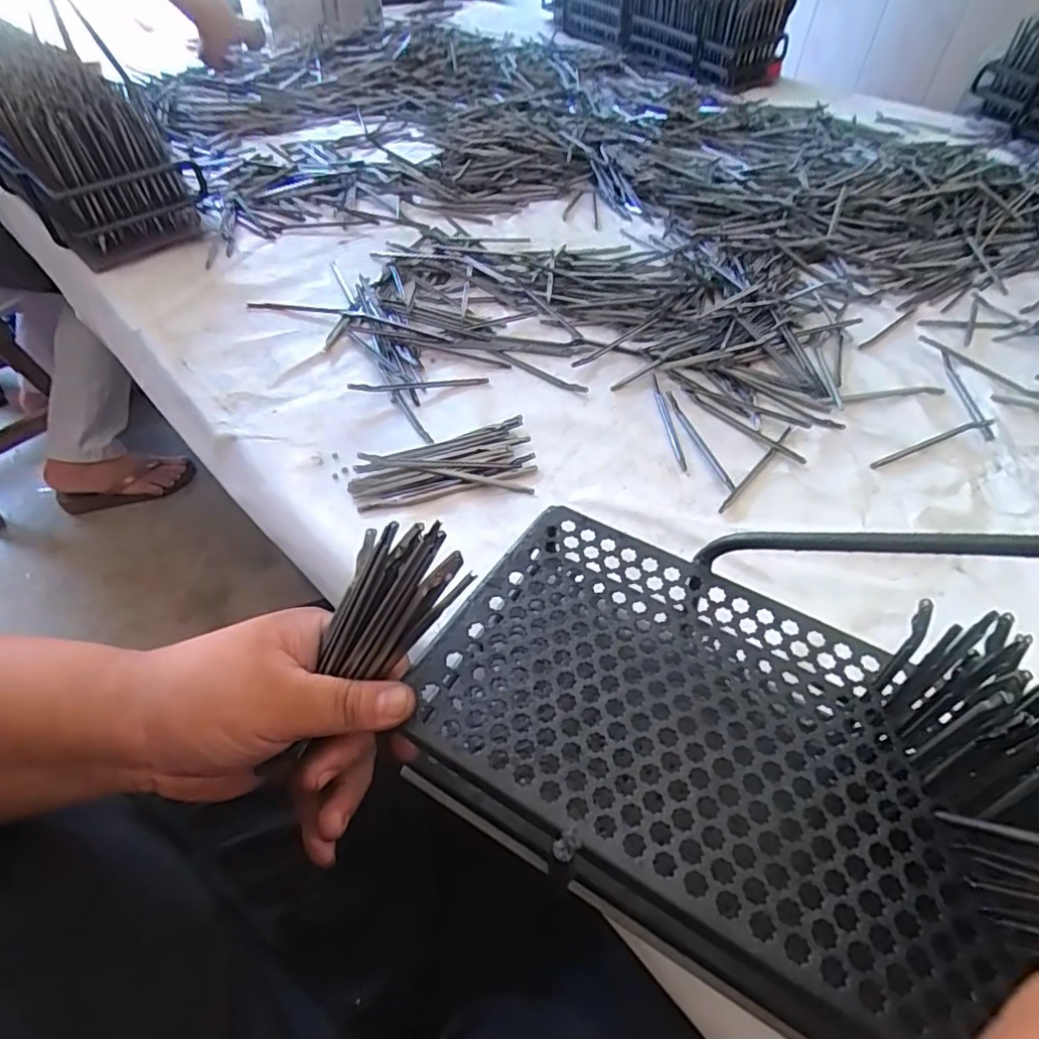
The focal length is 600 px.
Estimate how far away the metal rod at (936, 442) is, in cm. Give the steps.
Opposite edges: (870, 464), (993, 420)
True size ≈ 10.7 cm
Apparent size = sqrt((993 - 870)^2 + (464 - 420)^2) = 131 px
Distance = focal length * true size / apparent size = 600 * 10.7 / 131 = 49.0 cm
